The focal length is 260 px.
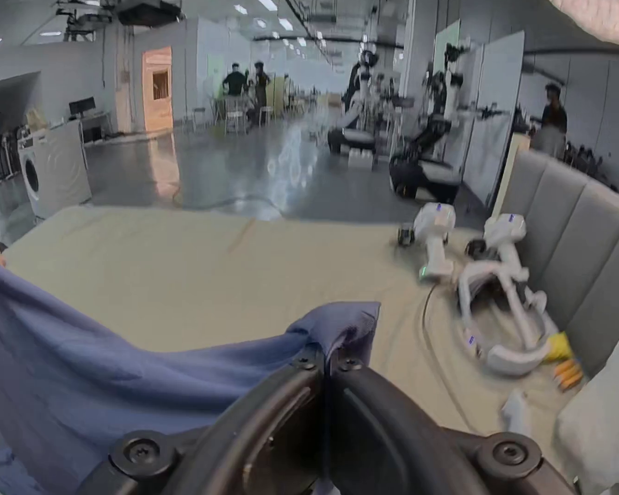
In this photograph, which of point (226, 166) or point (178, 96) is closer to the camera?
point (226, 166)

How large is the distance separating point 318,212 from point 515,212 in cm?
154.7

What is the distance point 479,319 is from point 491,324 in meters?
0.032

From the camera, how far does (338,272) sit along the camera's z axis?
0.671 m

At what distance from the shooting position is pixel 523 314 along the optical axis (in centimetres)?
41.0

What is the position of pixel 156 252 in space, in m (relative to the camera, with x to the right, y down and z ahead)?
(-0.455, 0.020, 0.702)

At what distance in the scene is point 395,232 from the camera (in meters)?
0.855

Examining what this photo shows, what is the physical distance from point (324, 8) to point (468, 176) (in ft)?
19.720

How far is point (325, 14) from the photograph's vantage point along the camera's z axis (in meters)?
4.992

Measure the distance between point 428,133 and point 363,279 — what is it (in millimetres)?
2082

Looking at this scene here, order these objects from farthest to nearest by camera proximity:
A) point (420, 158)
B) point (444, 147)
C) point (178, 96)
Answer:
point (178, 96)
point (444, 147)
point (420, 158)

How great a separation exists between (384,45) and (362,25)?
852mm

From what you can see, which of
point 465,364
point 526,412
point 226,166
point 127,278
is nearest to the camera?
point 526,412

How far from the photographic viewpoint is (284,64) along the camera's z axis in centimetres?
569.4

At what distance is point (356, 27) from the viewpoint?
5.094 metres

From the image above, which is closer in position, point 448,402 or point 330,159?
point 448,402

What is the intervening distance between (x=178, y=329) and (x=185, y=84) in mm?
7119

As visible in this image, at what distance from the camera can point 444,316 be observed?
1.757 feet

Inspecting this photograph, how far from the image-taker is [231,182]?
2.633 m

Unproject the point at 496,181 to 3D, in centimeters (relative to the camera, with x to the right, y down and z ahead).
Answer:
(174.4, -60.5, 199.2)

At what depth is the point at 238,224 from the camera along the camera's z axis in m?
0.860

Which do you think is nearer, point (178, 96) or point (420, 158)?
point (420, 158)

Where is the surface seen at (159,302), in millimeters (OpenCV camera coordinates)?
(-349, 130, 542)
